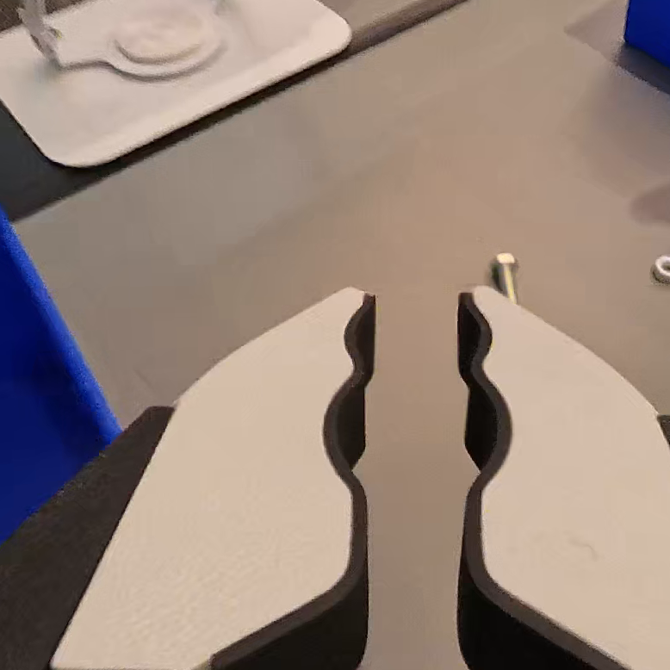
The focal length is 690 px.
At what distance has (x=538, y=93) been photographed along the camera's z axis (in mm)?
451

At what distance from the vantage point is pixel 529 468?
8.3 cm

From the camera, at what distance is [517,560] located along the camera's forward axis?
7.2cm

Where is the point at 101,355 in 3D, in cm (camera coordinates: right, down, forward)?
(-11.1, 1.0, 36.5)

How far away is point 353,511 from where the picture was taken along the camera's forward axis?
0.263ft

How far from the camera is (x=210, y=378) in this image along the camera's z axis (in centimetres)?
10.4

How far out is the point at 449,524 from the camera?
29.4 centimetres

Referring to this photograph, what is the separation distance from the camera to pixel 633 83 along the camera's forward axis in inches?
17.66

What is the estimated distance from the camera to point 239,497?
8.3 cm

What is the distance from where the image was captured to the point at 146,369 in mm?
357

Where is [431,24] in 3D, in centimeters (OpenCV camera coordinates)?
(7.6, -22.8, 50.5)

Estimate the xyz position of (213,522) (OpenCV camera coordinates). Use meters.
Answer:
(-0.013, 0.021, 0.080)
